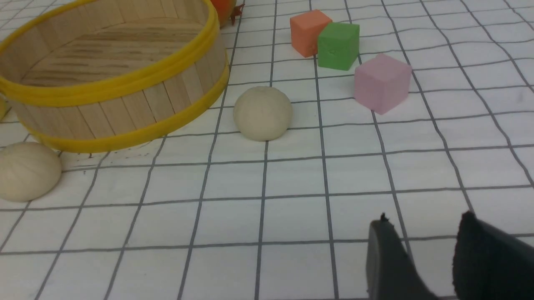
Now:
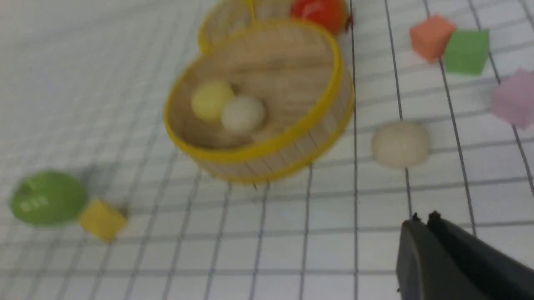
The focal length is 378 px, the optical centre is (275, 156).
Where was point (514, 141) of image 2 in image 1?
[371, 123]
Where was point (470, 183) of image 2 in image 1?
[327, 156]
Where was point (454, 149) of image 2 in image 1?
[316, 127]
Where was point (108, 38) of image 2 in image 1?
out of view
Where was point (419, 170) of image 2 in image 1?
[280, 143]
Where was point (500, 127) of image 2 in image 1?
[361, 110]
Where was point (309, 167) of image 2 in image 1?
[163, 139]
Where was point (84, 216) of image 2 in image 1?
out of view
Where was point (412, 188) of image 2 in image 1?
[269, 159]
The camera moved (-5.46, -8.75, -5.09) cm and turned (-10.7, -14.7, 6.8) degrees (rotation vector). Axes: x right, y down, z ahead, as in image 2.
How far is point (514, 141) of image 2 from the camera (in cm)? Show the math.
Same point in image 1: (371, 123)
Lens distortion: small
Corrected for the turn = (371, 123) rotated by (10.7, 14.7, -6.8) degrees = (481, 22)
Parallax in y = 22 - 141 = -119 px
Pixels from centre = 22 - 156 = -134 px
Depth = (focal length * move down - pixels from centre * move ahead) / parallax = (378 * (-8.75) - (-134) * (-5.09)) / (-119) = (-3307.5 - 682.06) / (-119) = -3989.56 / (-119) = 33.5 cm
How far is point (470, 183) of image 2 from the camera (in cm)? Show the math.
Same point in image 1: (327, 156)
Lens distortion: small
Corrected for the turn = (327, 156) rotated by (10.7, 14.7, -6.8) degrees = (429, 69)
Parallax in y = 69 - 183 = -114 px
Pixels from centre = 69 - 156 = -87 px
Depth = (focal length * move down - pixels from centre * move ahead) / parallax = (378 * (-8.75) - (-87) * (-5.09)) / (-114) = (-3307.5 - 442.83) / (-114) = -3750.33 / (-114) = 32.9 cm
